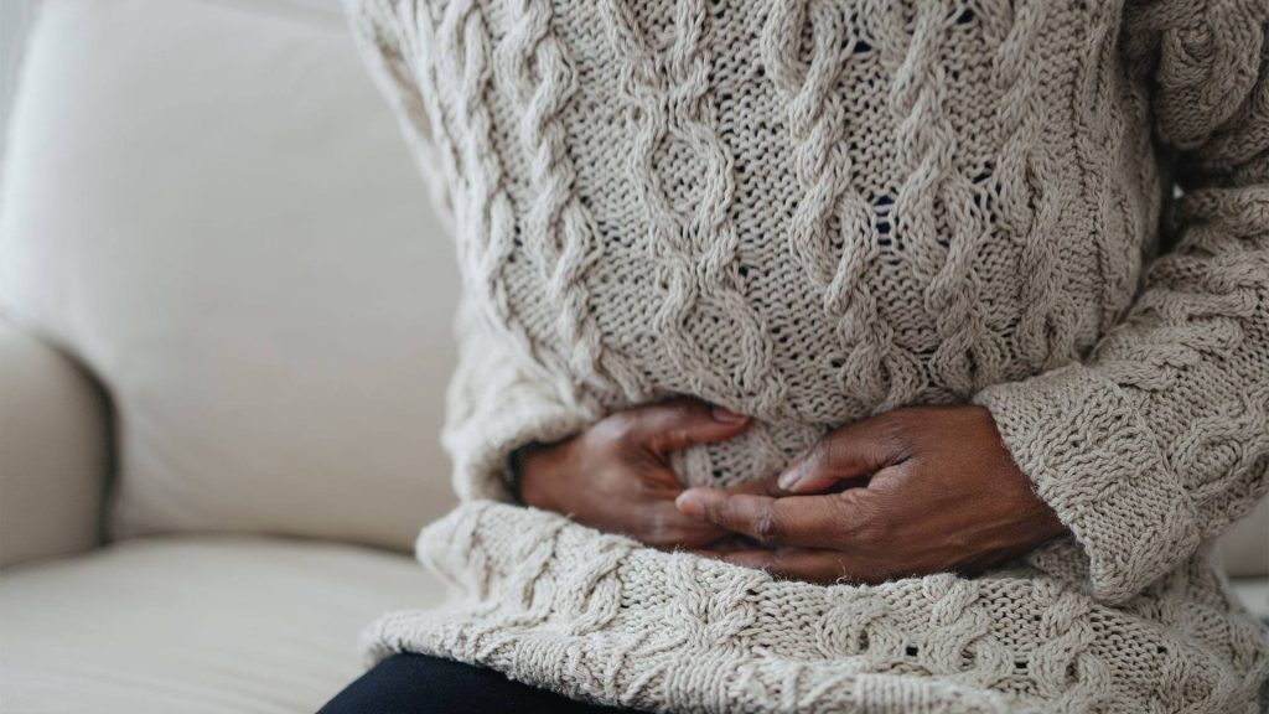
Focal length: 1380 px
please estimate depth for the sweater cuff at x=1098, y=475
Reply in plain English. 0.613 meters.
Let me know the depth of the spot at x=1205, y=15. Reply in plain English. Its depth is about 0.625 meters.
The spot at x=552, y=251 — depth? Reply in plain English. Its depth is about 0.669 meters.
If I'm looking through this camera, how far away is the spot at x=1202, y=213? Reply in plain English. Looks like 0.686 meters.
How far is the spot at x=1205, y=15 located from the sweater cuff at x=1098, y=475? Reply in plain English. The distance is about 0.214 meters.
